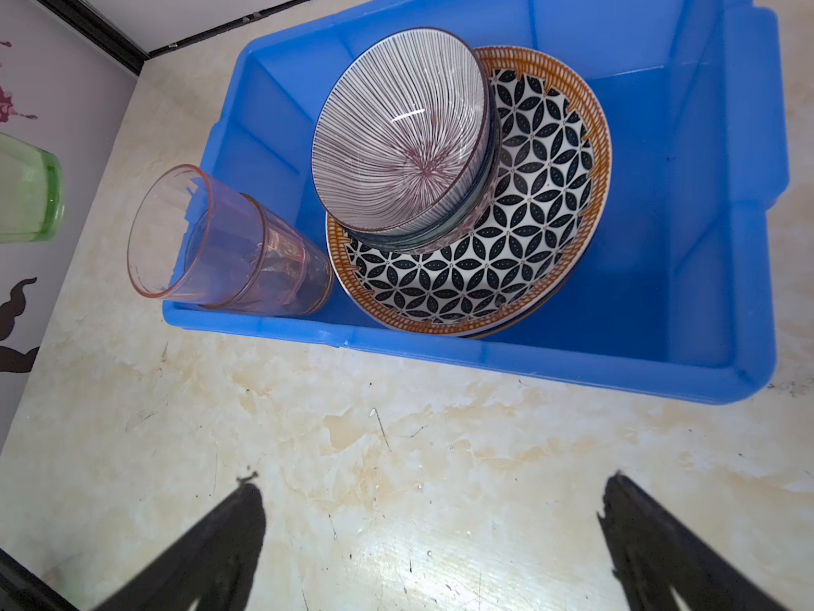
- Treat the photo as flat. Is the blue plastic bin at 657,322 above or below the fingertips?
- above
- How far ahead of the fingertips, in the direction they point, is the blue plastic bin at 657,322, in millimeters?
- about 129 millimetres
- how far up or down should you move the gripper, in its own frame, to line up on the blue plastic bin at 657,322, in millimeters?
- 27 millimetres down
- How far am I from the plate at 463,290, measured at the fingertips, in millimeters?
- about 163 millimetres
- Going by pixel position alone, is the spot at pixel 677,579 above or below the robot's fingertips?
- below
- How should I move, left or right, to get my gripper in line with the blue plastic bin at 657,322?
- right
